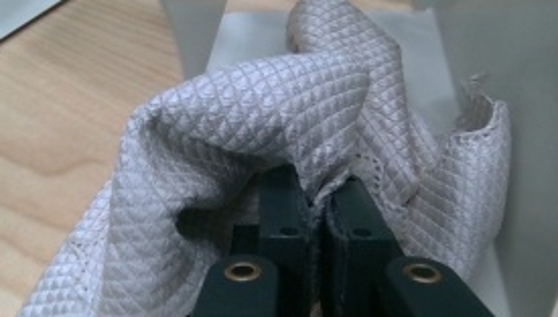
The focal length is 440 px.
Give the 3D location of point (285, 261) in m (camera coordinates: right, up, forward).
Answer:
(0.001, -0.018, 0.076)

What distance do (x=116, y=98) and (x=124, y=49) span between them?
25 millimetres

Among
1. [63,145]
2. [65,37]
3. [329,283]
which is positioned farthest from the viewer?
[65,37]

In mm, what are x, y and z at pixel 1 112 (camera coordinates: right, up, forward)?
(-99, 16, 156)

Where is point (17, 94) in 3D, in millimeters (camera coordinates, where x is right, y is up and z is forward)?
(-96, 23, 161)

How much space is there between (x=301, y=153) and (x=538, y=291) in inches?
2.98

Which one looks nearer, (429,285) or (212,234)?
(429,285)

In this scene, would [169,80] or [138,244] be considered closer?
[138,244]

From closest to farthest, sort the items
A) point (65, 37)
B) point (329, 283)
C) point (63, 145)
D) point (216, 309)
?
1. point (216, 309)
2. point (329, 283)
3. point (63, 145)
4. point (65, 37)

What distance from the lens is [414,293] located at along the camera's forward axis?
0.064 meters

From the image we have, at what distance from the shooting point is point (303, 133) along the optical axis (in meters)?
0.094

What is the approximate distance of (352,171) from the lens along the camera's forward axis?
0.332ft

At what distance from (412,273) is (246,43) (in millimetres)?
123

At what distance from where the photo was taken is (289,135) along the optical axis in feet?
0.303

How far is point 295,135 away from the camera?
0.305 ft

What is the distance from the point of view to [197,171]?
92 millimetres

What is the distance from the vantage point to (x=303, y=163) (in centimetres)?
9.6

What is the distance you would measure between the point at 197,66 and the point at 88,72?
0.041m

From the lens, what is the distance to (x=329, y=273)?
3.29 inches

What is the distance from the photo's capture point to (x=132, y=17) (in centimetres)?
18.2

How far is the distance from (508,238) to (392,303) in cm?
6.0

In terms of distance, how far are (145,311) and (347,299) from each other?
41mm
